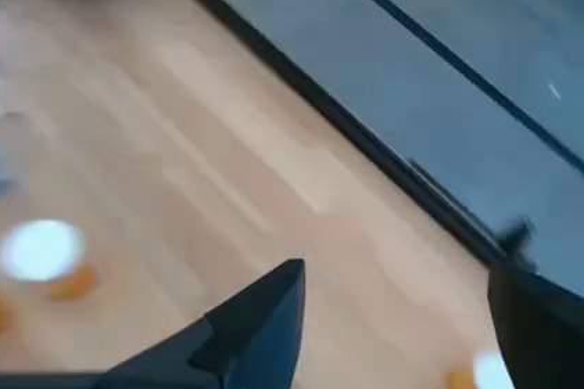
Measured at the fingertips, my distance to the loose orange bottle seen at column 482, row 381 is 35 cm.
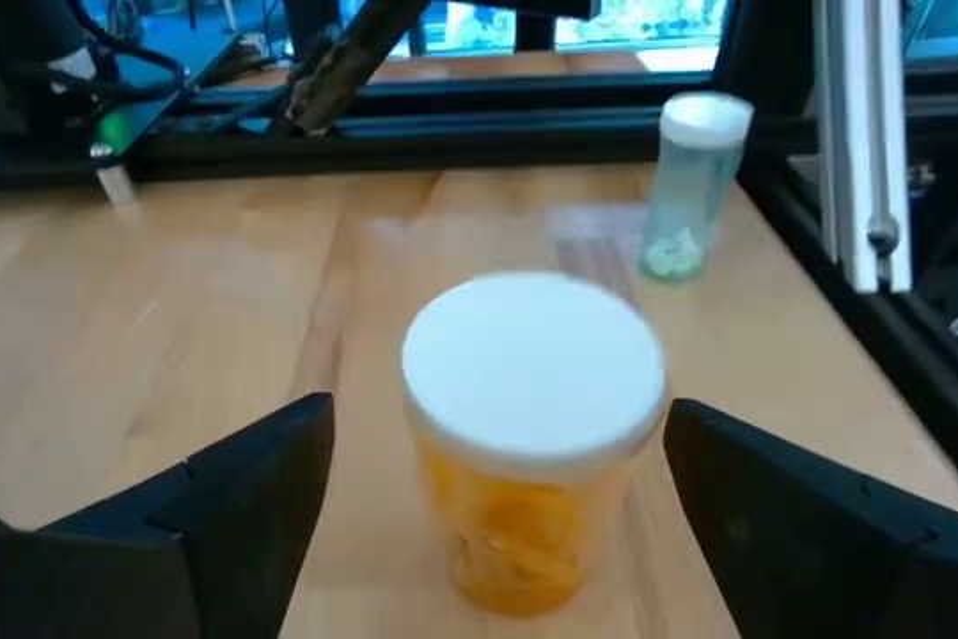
Measured at the fingertips, my distance to the white cap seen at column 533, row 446 is 2 cm.
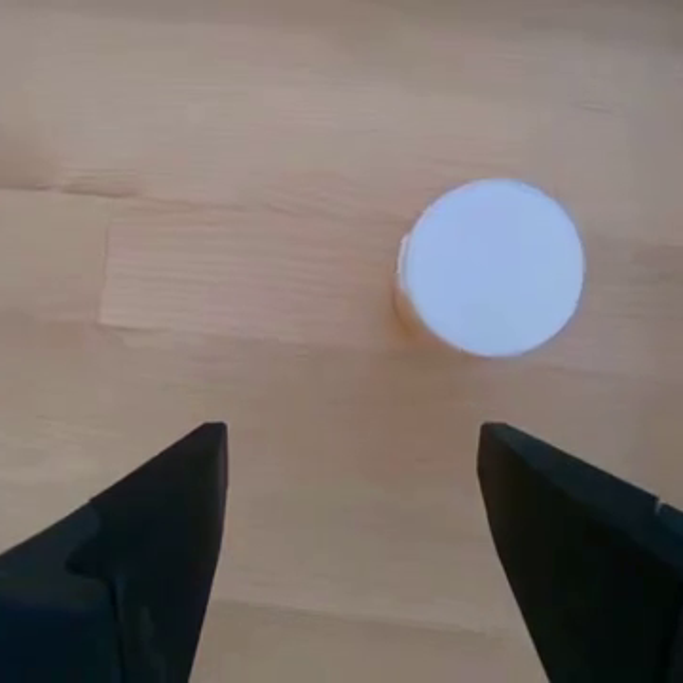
Measured at the fingertips, my distance to the white-capped bottle is 7 cm.
